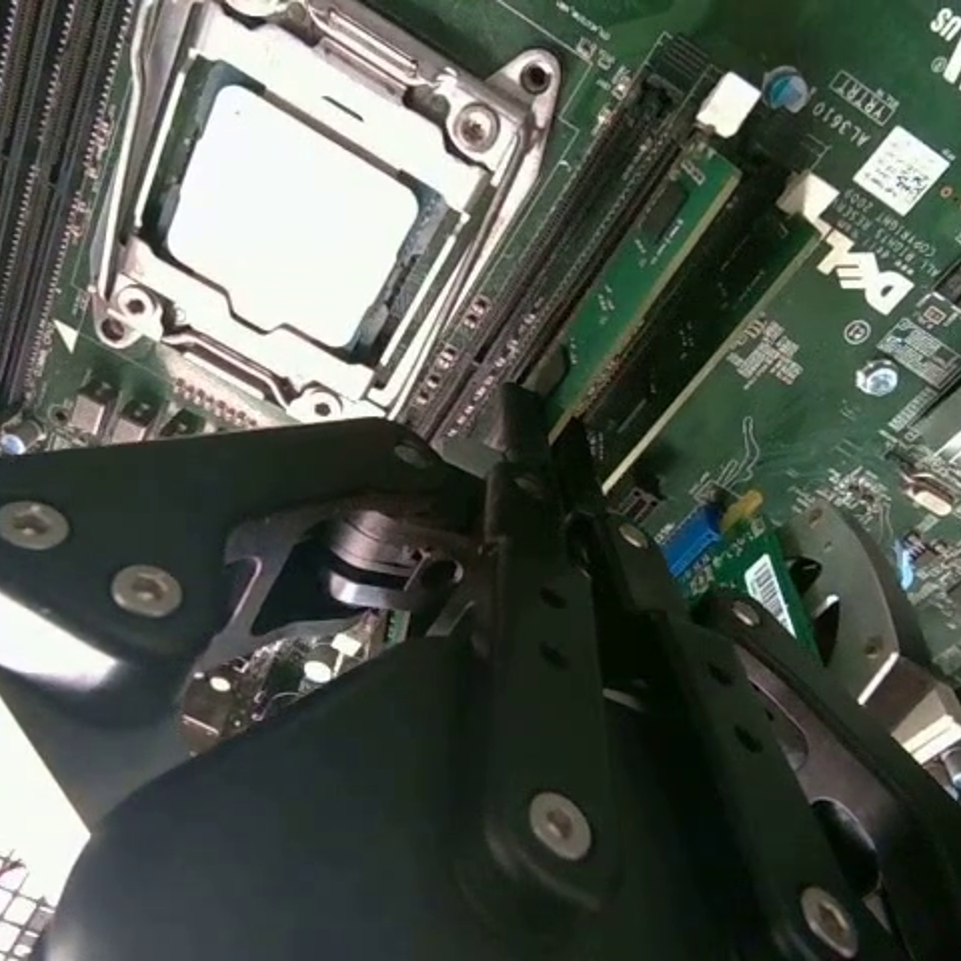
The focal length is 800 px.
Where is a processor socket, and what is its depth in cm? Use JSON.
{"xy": [321, 181], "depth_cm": 15.3}
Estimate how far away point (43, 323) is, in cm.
18.5
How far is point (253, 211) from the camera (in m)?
0.157
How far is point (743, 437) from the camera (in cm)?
17.9
